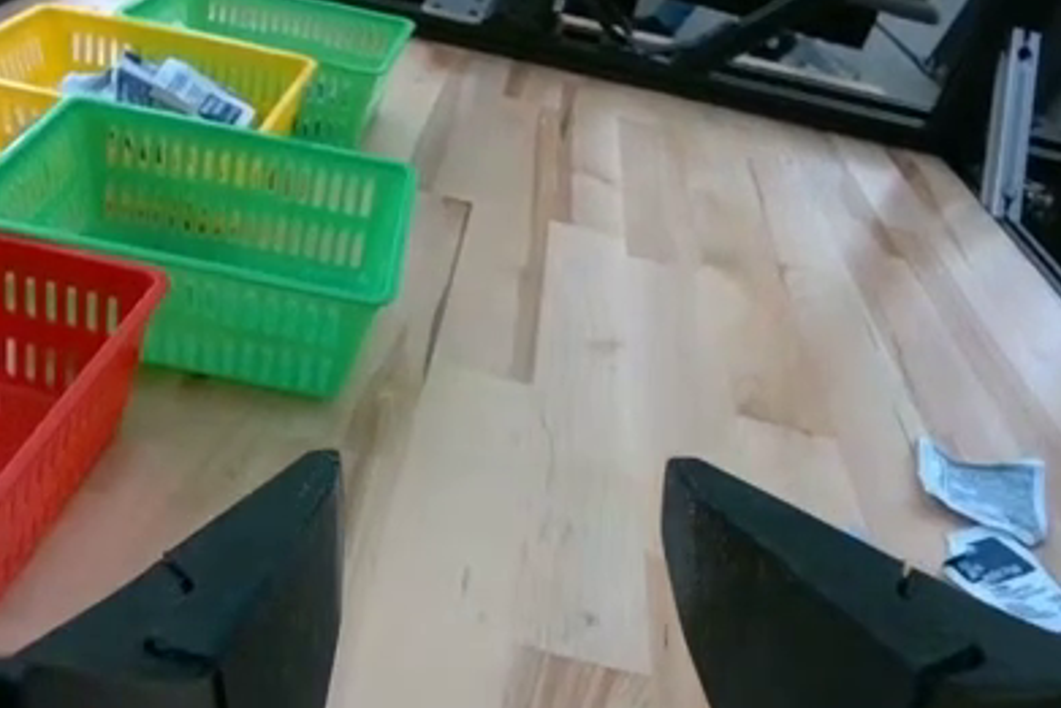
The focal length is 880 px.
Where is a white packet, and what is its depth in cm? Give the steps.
Location: (997, 492)
Opposite edges: (921, 479), (1046, 505)
Size in the image = √((1046 − 921)² + (505 − 479)²) = 128 px
Real size ≈ 5.4 cm
Depth = focal length × real size ÷ size in the image = 880 × 5.4 ÷ 128 = 37.1 cm
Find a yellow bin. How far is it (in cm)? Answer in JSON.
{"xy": [1, 112], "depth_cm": 41.3}
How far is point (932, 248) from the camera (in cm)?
56.0
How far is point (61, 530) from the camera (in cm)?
27.8
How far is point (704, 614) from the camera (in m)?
0.093
